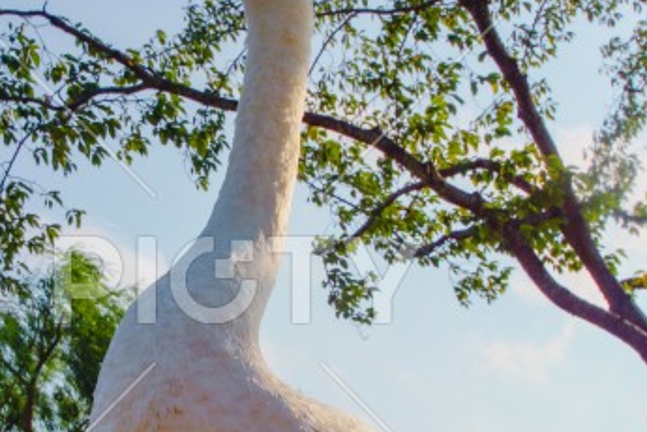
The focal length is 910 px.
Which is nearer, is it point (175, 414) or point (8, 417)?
point (175, 414)

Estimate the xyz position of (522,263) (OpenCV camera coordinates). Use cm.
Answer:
(155, 38, 731)

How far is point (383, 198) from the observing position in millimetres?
9654

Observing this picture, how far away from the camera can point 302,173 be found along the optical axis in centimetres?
975

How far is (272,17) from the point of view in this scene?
3.10m

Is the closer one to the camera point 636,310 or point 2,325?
point 636,310

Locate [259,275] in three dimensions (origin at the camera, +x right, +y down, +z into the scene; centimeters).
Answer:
(-17, 16, 245)

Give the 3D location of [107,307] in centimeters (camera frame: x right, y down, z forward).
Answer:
(-429, 180, 1769)

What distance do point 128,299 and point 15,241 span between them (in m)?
10.3

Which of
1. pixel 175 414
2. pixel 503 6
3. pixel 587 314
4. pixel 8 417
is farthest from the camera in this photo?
pixel 8 417

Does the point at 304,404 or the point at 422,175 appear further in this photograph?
the point at 422,175

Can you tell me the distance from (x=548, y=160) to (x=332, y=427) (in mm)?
5104

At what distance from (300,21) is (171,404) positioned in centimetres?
157

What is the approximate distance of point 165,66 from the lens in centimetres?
938

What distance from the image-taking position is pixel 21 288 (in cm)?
864

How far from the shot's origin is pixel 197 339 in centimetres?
215

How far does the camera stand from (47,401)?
17470 mm

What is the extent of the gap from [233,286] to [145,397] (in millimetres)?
402

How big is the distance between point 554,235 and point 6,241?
485 centimetres

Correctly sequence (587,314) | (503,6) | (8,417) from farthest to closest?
(8,417), (503,6), (587,314)

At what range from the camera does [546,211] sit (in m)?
7.23

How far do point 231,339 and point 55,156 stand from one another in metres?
6.13

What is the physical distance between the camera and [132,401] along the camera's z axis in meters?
2.06
